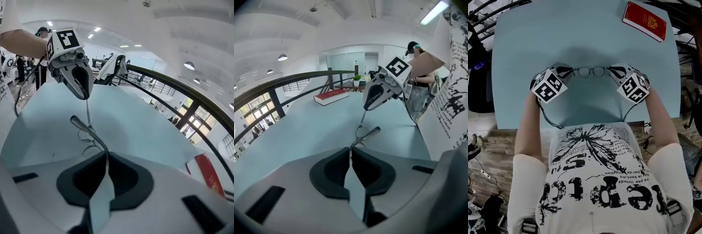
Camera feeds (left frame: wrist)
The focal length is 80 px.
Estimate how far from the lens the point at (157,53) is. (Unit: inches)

about 141.8 inches

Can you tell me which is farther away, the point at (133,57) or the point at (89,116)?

the point at (133,57)

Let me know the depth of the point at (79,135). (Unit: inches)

about 8.8 inches

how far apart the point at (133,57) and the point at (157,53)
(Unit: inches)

about 72.7 inches

